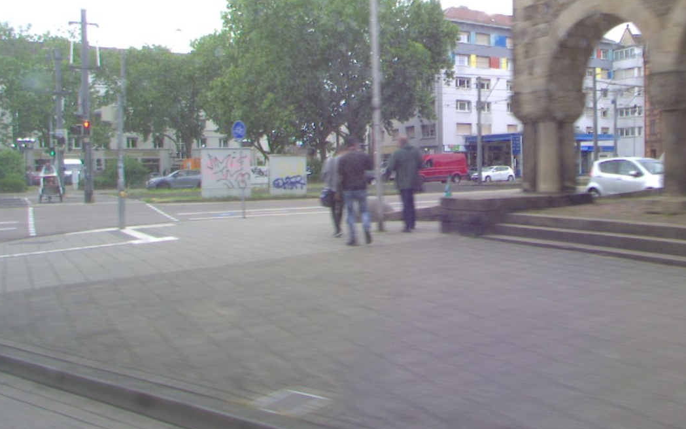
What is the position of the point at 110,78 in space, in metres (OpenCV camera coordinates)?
(-27.99, -16.10, 82.38)

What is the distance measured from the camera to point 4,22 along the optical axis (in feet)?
256

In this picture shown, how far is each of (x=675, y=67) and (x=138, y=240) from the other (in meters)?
11.1

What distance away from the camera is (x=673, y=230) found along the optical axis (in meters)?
7.88

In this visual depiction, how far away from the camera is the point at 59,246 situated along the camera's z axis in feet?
47.0

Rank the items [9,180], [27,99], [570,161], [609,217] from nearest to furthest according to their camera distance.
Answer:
1. [609,217]
2. [570,161]
3. [9,180]
4. [27,99]

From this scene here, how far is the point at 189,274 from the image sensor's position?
8.87 metres

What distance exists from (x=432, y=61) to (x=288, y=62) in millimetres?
12428

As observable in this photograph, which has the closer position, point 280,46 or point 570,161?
point 570,161

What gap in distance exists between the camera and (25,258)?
12335 millimetres

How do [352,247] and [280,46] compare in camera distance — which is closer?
[352,247]

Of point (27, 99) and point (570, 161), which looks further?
point (27, 99)

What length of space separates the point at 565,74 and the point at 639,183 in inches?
347

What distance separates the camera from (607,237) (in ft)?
27.9

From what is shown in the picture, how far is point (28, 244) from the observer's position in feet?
50.0

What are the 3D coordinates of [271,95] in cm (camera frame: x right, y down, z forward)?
(-591, -977, 5549)

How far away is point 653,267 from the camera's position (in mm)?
7420

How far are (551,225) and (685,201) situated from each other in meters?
2.03

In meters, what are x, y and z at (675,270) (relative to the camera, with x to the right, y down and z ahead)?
(3.90, 0.64, 7.13)

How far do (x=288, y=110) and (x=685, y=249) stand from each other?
50826 millimetres

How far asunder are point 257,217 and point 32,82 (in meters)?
60.9

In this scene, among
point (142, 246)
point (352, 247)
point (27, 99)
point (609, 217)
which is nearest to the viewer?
point (609, 217)

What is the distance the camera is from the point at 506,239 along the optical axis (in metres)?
10.1
